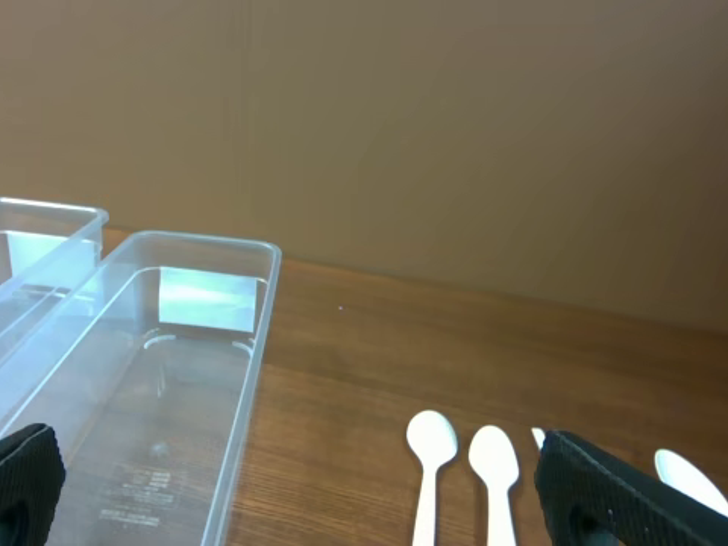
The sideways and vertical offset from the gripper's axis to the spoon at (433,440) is 9.9 centimeters right and 19.5 centimeters down.
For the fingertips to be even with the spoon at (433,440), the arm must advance 20.9 centimeters.
